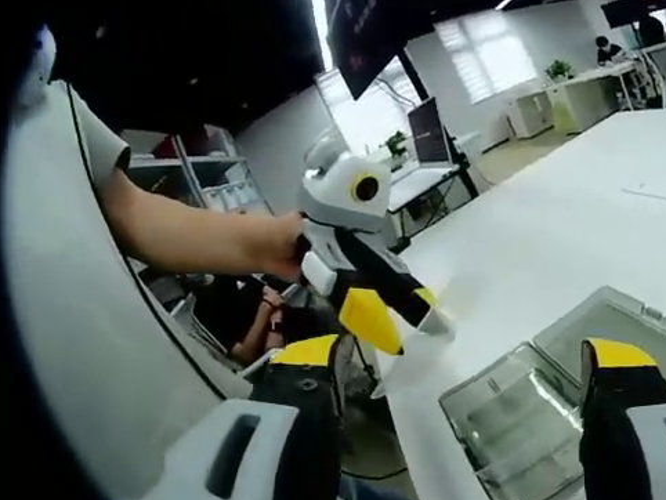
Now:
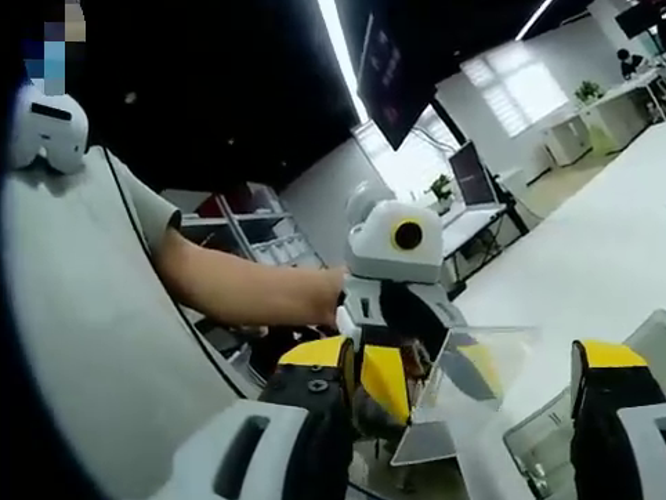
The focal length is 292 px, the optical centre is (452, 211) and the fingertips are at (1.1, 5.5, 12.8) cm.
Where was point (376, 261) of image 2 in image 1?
[337, 209]
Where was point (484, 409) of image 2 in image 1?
[419, 368]
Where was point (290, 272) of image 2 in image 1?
[239, 220]
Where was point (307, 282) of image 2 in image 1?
[255, 230]
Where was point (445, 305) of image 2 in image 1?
[394, 259]
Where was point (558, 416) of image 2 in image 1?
[496, 382]
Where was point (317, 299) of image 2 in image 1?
[265, 247]
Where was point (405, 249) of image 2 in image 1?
[362, 200]
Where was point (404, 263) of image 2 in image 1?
[359, 213]
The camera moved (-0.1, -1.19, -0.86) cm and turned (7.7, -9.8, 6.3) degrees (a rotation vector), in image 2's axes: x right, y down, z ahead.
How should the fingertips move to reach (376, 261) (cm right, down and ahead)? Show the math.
In image 1: (337, 209)
Lens distortion: too large to triangulate
Estimated depth ≈ 21.9 cm
Right of the camera ≈ -5.9 cm
Down from the camera ≈ 3.9 cm
Offset = (right, down, depth) − fingertips = (-5.9, 3.9, 21.9) − (1.1, 5.5, 12.8) = (-7.0, -1.6, 9.1) cm
Would closing now pinch that exact spot? no
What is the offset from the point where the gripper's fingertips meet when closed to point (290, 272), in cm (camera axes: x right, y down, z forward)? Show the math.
In image 1: (239, 220)
Lens distortion: too large to triangulate
Estimated depth ≈ 29.9 cm
Right of the camera ≈ -19.0 cm
Down from the camera ≈ 7.2 cm
Offset = (right, down, depth) − fingertips = (-19.0, 7.2, 29.9) − (1.1, 5.5, 12.8) = (-20.1, 1.7, 17.1) cm
Would closing now pinch that exact spot? no
